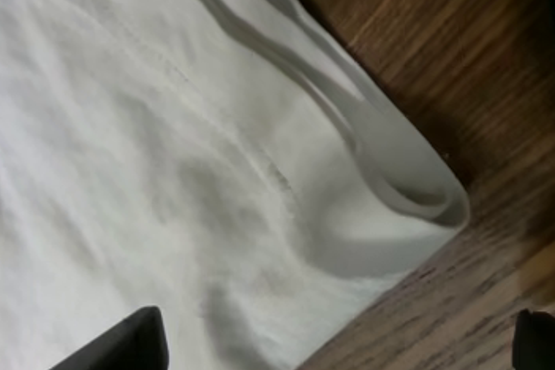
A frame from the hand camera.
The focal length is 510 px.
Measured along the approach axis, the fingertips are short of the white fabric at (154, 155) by 49 millimetres.
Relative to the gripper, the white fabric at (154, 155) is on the left.
